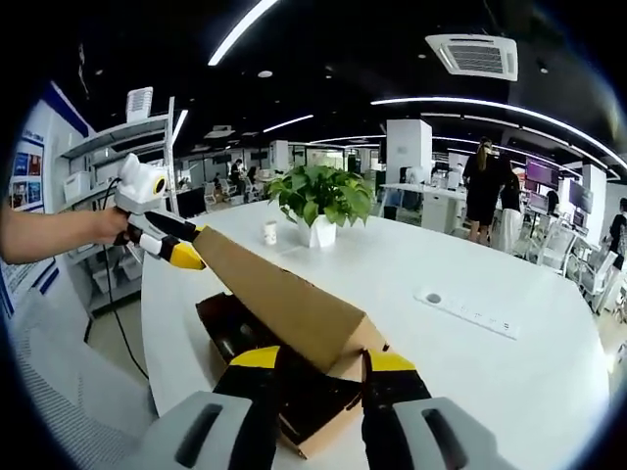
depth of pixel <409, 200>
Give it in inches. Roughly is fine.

Roughly 155 inches

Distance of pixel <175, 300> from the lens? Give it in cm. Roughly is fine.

Roughly 45 centimetres

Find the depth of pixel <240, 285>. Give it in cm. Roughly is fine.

Roughly 16 centimetres

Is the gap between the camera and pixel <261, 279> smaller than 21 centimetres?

Yes

